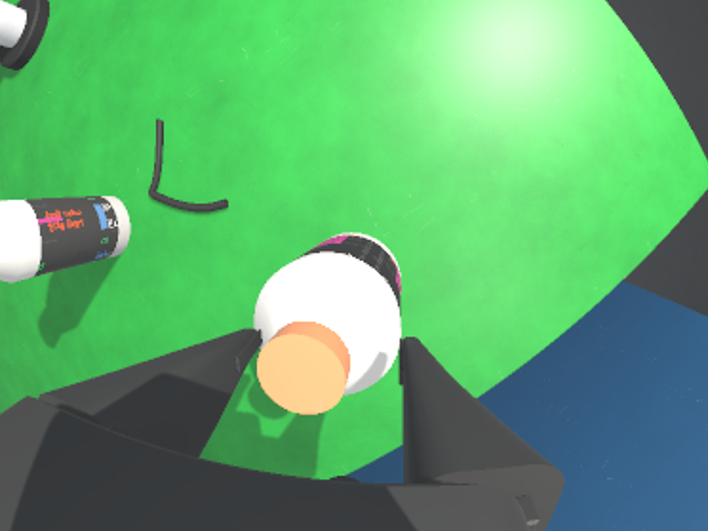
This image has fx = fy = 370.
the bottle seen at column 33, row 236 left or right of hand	left
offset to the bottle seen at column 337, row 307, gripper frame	right 0.2 cm, up 0.9 cm and forward 1.1 cm
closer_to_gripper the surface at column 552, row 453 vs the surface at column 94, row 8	the surface at column 94, row 8
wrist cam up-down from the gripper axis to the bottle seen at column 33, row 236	up 3.0 cm
